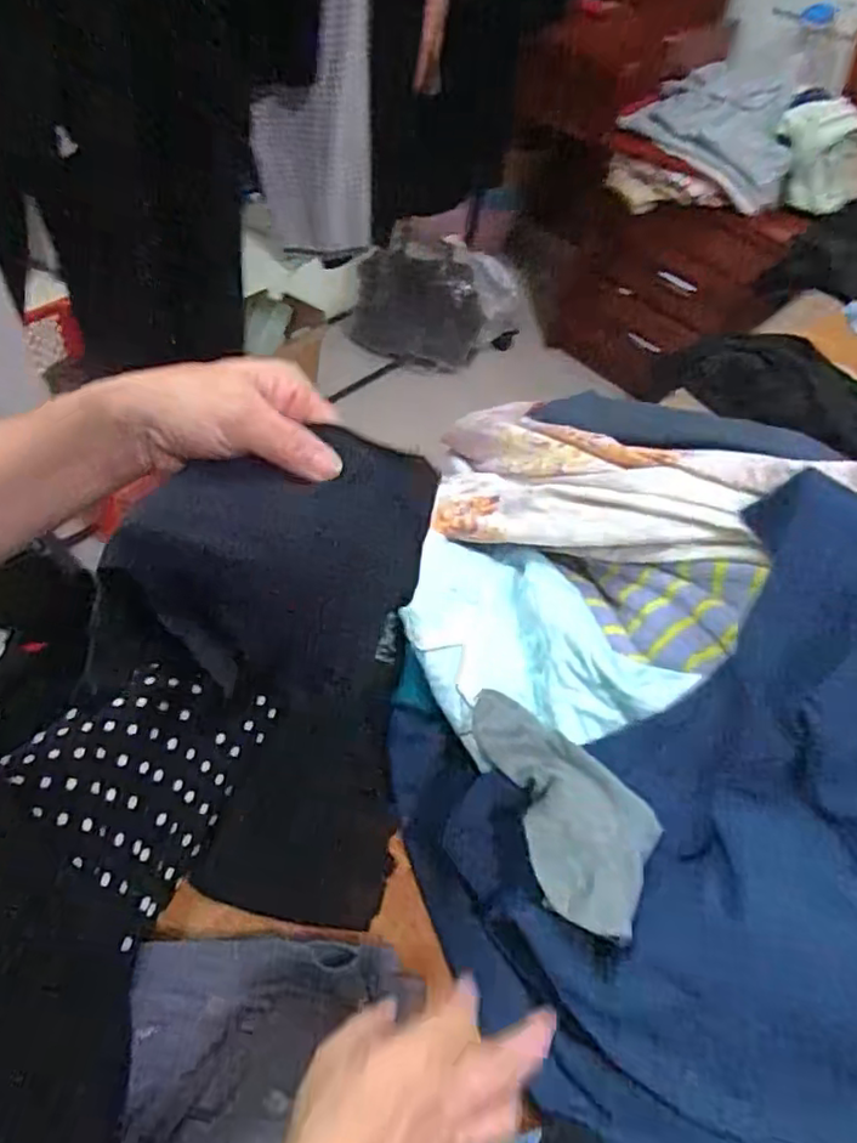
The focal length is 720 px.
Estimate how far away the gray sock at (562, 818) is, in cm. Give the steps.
Opposite edges: (483, 692), (623, 944)
Real size ≈ 21.9 cm
Size in pixels = √((623 - 483)² + (944 - 692)²) = 288 px
Depth = focal length · real size / size in pixels = 720 · 21.9 / 288 = 54.7 cm
